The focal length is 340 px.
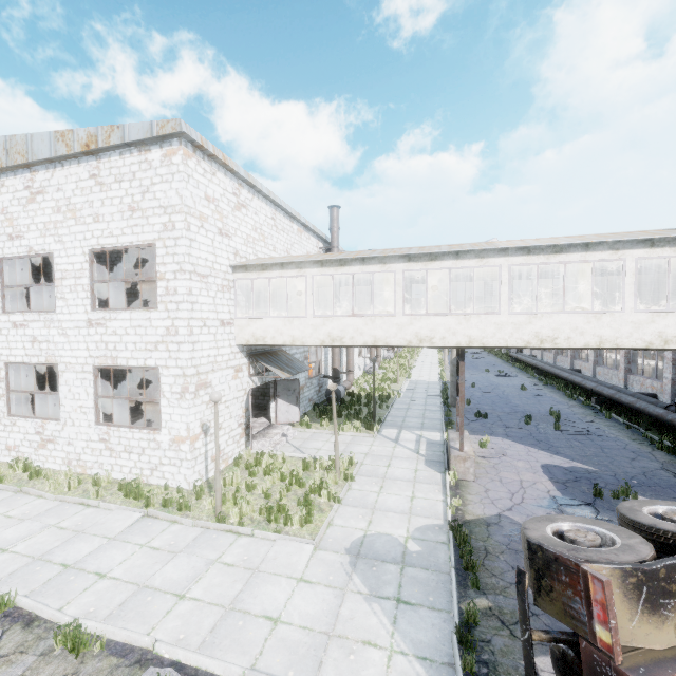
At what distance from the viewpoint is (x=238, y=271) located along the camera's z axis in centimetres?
1295

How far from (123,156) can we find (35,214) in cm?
436

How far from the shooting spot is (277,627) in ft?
19.2

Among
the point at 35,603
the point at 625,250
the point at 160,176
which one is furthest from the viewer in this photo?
the point at 160,176

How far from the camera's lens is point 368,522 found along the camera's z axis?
895 centimetres

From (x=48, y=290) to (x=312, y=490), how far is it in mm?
24551

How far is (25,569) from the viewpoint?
288 inches

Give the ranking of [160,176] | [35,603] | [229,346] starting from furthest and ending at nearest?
[229,346], [160,176], [35,603]

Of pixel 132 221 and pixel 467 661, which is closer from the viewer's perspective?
pixel 467 661

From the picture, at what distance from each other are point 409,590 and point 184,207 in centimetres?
1156

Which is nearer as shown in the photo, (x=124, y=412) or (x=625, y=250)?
(x=625, y=250)

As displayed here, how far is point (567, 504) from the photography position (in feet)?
31.8

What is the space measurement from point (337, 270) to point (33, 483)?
12.5 meters

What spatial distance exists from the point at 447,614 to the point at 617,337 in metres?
8.56

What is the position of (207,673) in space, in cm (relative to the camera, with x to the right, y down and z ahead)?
(-197, 506, 510)

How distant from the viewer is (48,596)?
6.59 m

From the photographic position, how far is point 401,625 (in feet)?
19.3

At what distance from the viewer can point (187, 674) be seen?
200 inches

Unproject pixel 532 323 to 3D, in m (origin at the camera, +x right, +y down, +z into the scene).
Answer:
(5.89, -0.43, 10.22)

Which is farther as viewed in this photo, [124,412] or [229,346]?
[124,412]

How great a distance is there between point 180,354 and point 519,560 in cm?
1053

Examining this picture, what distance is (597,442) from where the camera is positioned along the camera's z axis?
14.8 metres

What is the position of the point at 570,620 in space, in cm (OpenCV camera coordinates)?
(234, 284, 340)
